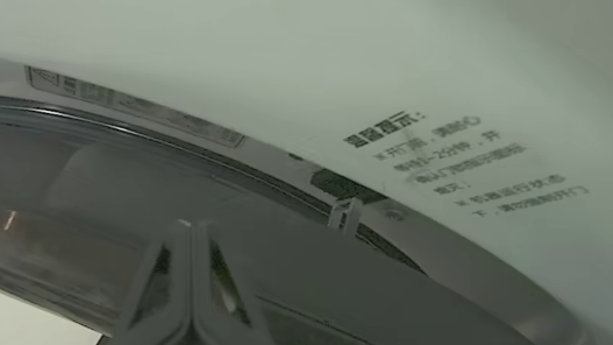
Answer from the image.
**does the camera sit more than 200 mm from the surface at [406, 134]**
nope

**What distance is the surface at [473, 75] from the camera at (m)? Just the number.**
0.108

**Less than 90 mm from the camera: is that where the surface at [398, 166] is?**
nope

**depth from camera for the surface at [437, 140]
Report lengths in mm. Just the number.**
125

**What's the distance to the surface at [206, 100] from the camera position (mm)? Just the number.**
126

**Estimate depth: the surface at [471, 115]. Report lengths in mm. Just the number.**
118

